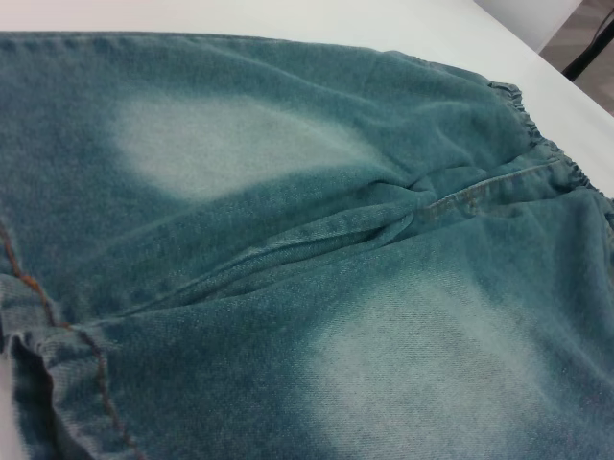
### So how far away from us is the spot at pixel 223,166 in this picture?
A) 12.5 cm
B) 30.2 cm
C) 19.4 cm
B) 30.2 cm

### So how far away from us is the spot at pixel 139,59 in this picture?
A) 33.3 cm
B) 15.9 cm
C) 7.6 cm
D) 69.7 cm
A) 33.3 cm

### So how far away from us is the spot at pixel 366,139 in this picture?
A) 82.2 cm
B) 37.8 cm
B) 37.8 cm

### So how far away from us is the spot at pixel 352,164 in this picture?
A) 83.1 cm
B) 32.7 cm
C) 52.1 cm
B) 32.7 cm

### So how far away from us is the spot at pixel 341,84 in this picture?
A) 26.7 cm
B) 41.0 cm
B) 41.0 cm

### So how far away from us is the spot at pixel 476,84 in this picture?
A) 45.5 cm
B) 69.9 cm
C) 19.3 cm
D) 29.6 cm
A) 45.5 cm

